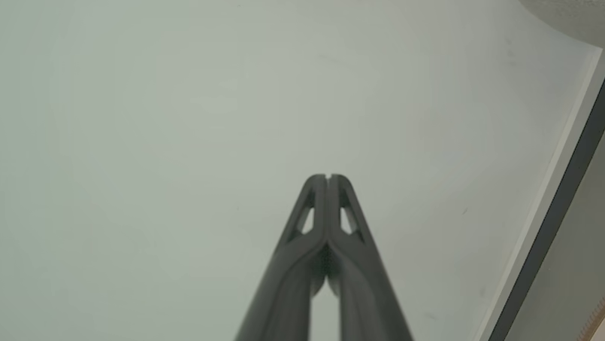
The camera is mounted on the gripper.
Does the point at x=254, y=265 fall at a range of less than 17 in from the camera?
nope
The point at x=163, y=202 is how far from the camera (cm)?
about 66.3 cm
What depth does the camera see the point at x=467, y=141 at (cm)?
about 59.2 cm
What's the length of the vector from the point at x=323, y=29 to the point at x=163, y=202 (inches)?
about 15.9 in
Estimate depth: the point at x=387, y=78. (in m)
about 0.547 m
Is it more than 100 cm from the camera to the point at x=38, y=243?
nope
